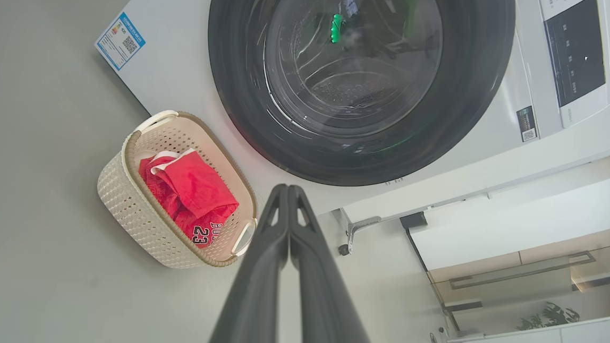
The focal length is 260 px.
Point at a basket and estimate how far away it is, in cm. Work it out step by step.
Position in the image: (175, 132)
Edges: (132, 237), (231, 158)
Apparent span = √((231 − 132)² + (237 − 158)²) = 127 px
True span ≈ 23.5 cm
Depth = focal length × true span / apparent span = 260 × 23.5 / 127 = 48.1 cm
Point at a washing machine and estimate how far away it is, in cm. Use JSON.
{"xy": [369, 73], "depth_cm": 45.8}
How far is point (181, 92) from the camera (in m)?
0.513
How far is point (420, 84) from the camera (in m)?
0.429
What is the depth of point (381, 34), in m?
0.426
